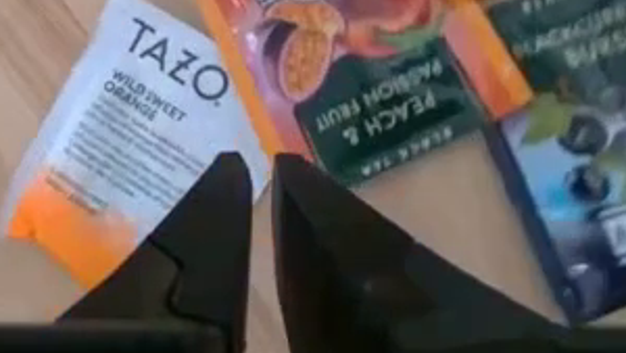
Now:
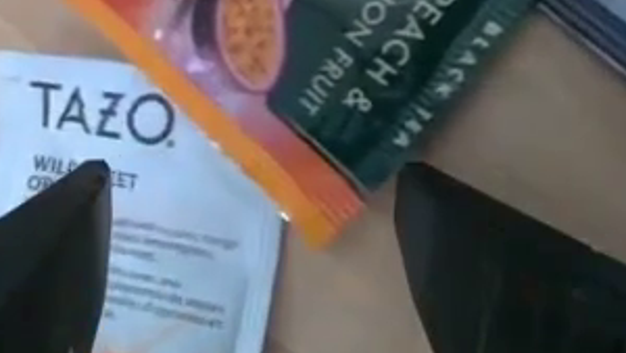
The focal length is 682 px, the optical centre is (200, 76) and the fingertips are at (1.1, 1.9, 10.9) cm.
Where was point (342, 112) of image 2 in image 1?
[338, 138]
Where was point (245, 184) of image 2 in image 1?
[257, 153]
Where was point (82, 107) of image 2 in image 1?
[164, 52]
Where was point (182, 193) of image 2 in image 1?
[211, 138]
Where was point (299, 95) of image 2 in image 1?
[317, 115]
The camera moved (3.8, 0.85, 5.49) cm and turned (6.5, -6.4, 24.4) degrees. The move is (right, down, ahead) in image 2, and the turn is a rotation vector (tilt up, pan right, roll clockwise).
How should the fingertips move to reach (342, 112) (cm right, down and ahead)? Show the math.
Match in image 1: (338, 138)
Lens distortion: small
Corrected for the turn = (338, 138) rotated by (-6.5, 6.4, -24.4) degrees = (450, 136)
Parallax in x = 450 − 342 = 108 px
Pixels from centre = 450 − 200 = 250 px
Depth = (focal length × move right − pixels from centre × move ahead) / parallax = (682 × 3.8 − 250 × 5.49) / 108 = (2591.6 − 1372.5) / 108 = 1219.1 / 108 = 11.3 cm
Right of the camera = (x − centre x) × depth / focal length = (342 − 200) × 11.3 / 682 = 2.4 cm
Down from the camera = (y − centre y) × depth / focal length = (112 − 76) × 11.3 / 682 = 0.6 cm
From the fingertips = (right, down, depth) − fingertips = (2.4, 0.6, 11.3) − (1.1, 1.9, 10.9) = (1.3, -1.3, 0.4) cm
If I closed now, would that point be between the fingertips? maybe
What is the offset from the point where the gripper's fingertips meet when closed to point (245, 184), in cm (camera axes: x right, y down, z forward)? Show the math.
Match in image 1: (257, 153)
Lens distortion: small
Corrected for the turn = (257, 153) rotated by (-6.5, 6.4, -24.4) degrees = (379, 184)
Parallax in x = 379 − 245 = 134 px
Pixels from centre = 379 − 200 = 179 px
Depth = (focal length × move right − pixels from centre × move ahead) / parallax = (682 × 3.8 − 179 × 5.49) / 134 = (2591.6 − 982.71) / 134 = 1608.89 / 134 = 12.0 cm
Right of the camera = (x − centre x) × depth / focal length = (245 − 200) × 12.0 / 682 = 0.8 cm
Down from the camera = (y − centre y) × depth / focal length = (184 − 76) × 12.0 / 682 = 1.9 cm
From the fingertips = (right, down, depth) − fingertips = (0.8, 1.9, 12.0) − (1.1, 1.9, 10.9) = (-0.3, 0.0, 1.1) cm
If I closed now, would that point be between the fingertips? maybe
